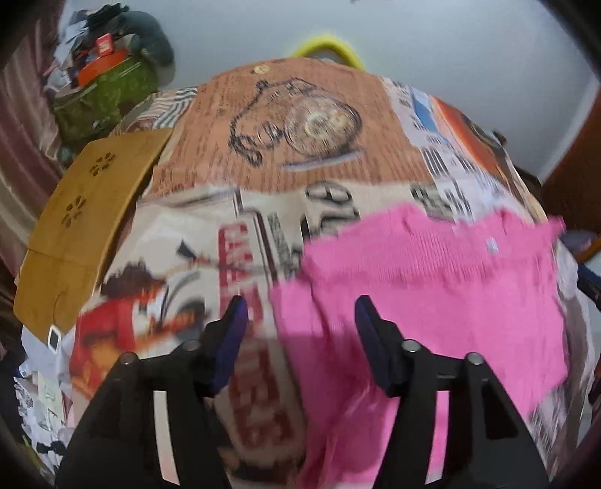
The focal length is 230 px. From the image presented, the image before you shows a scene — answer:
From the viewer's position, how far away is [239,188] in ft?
0.983

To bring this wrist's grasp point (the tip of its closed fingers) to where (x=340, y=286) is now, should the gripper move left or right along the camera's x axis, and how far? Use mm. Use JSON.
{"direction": "right", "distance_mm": 31}

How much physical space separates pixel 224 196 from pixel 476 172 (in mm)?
370

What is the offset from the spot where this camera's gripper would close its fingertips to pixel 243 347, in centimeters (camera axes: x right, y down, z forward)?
(-4.2, 4.3, 2.7)

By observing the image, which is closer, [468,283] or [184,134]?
[468,283]

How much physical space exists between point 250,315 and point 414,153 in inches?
12.69

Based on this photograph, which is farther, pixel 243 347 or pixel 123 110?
pixel 123 110

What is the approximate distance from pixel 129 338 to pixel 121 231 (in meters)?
0.237

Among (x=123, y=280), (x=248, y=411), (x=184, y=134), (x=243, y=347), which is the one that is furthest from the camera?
(x=184, y=134)

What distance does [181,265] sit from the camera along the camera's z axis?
23.0 centimetres

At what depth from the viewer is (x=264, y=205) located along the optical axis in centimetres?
30.0

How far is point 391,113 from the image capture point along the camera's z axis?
0.373 meters

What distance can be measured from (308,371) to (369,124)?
1.182ft

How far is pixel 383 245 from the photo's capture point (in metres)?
0.198

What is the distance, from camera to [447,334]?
0.434 ft

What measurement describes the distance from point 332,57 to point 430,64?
21.77 inches

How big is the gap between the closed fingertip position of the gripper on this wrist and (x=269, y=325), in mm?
59

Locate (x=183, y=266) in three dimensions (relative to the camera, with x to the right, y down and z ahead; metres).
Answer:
(-0.128, 0.026, 0.229)

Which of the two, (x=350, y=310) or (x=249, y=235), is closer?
(x=350, y=310)

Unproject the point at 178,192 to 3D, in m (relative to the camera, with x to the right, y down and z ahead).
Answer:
(-0.166, -0.070, 0.279)

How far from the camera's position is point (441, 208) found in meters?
0.243

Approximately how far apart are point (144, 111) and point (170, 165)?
0.463 meters

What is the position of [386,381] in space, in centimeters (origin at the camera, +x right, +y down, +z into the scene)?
(2.8, 4.4, 6.1)

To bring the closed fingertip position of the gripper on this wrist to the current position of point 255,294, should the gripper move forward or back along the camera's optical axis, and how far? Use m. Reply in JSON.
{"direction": "forward", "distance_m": 0.075}

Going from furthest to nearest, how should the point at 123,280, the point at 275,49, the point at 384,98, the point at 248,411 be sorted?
the point at 275,49 > the point at 384,98 > the point at 123,280 > the point at 248,411

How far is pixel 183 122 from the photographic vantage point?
365 millimetres

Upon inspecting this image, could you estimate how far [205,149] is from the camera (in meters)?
0.311
